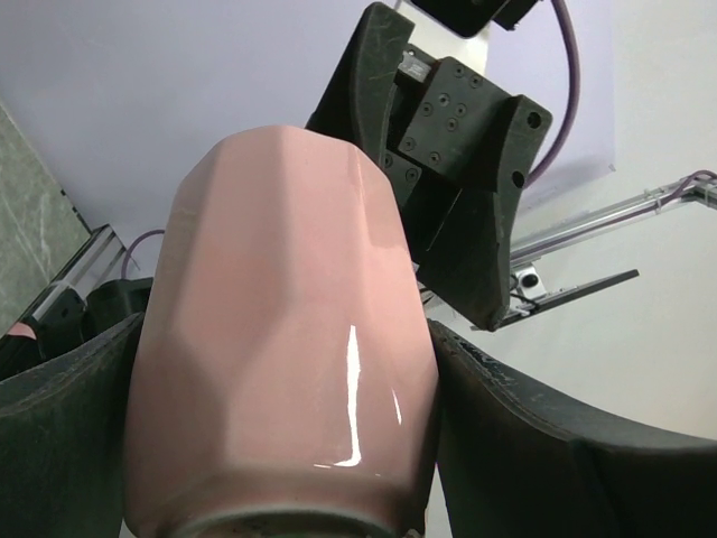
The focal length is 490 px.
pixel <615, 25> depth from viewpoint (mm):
825
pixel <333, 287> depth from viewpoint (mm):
102
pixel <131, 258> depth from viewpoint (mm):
787
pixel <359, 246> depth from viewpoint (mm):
117
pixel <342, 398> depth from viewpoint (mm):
88
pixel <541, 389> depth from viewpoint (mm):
93
